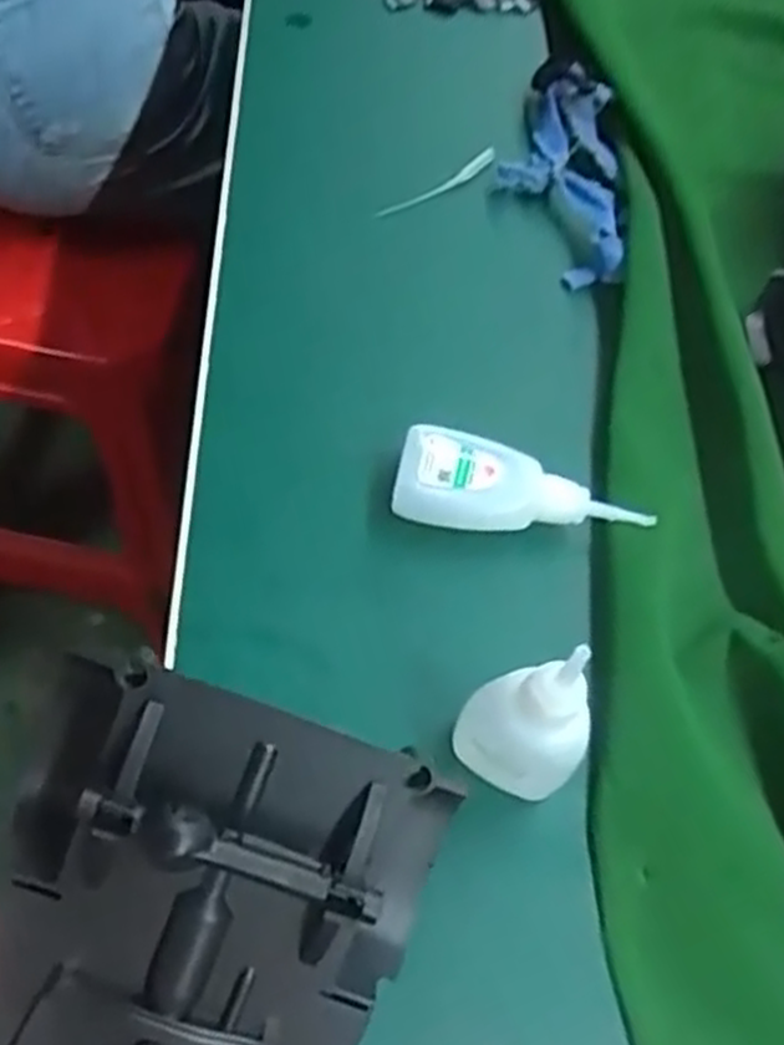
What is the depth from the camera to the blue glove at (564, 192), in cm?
42.0
